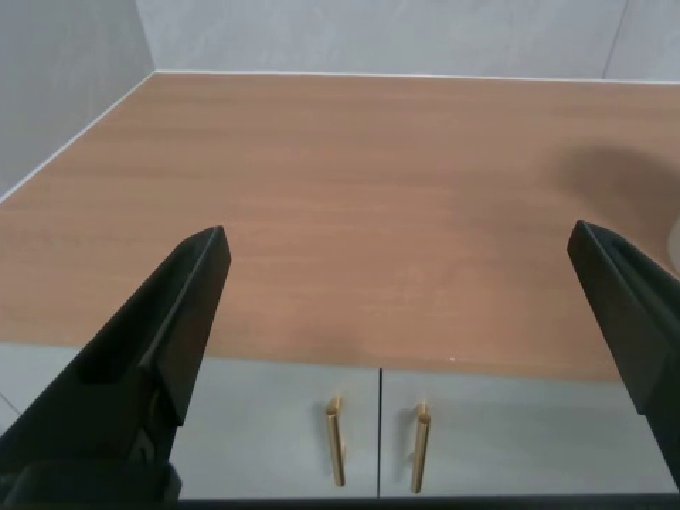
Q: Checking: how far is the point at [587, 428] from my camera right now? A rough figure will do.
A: 407 millimetres
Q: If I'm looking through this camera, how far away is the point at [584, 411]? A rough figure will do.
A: 383 millimetres
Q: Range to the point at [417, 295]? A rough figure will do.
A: 414 millimetres
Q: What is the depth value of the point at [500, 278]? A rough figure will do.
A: 428 millimetres
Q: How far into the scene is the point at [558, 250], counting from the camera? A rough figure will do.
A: 458 millimetres
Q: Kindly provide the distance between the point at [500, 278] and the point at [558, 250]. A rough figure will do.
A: 81 millimetres
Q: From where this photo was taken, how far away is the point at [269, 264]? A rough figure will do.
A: 447 millimetres
